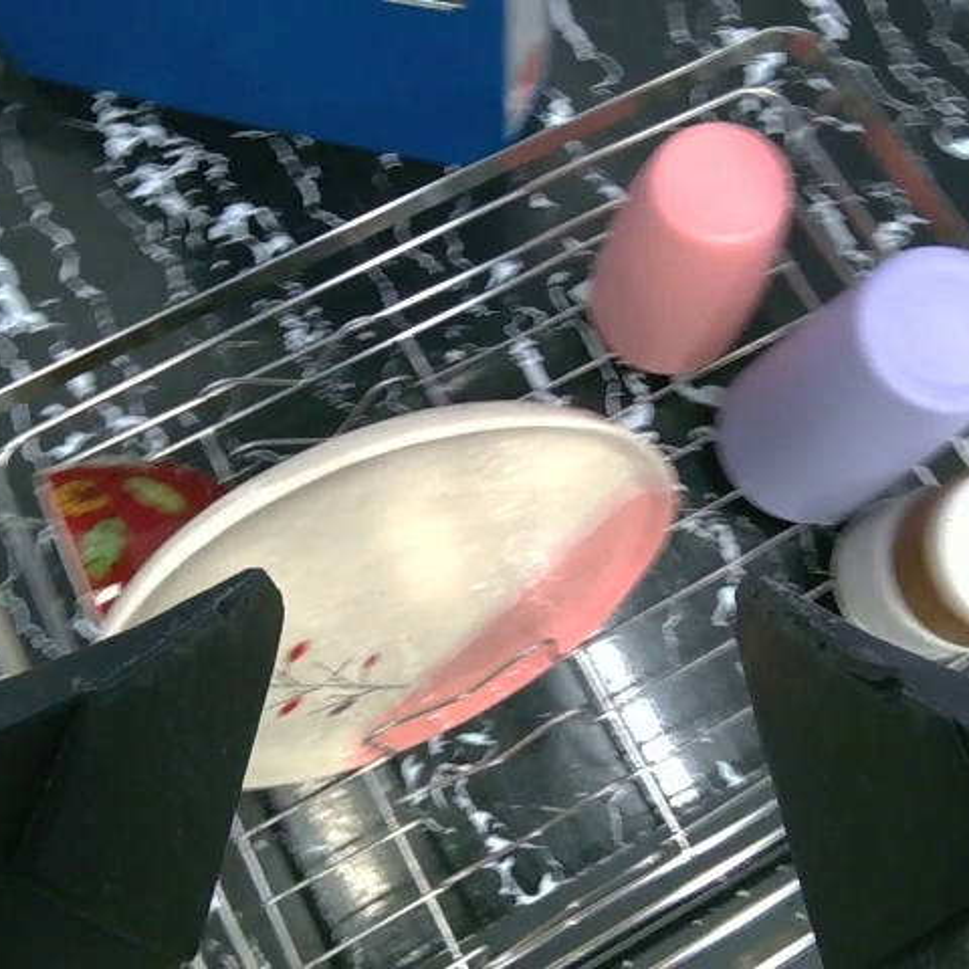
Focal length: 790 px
will need to grip the cup at pixel 689,253, how wide is it
Answer in mm. A rough figure will do. 67mm
closest to cam between the plate at pixel 447,546 and the dish rack at pixel 586,818? the plate
How far away does the cup at pixel 689,253 sit from the point where this was shot? Answer in mm. A rough figure will do. 295mm
Measure longest side of the cup at pixel 689,253. Answer in mm. A rough figure will do. 118mm
What's the length of the vector from the cup at pixel 689,253 to the plate at pixel 447,546? Answer in mm. A rough figure will do. 144mm
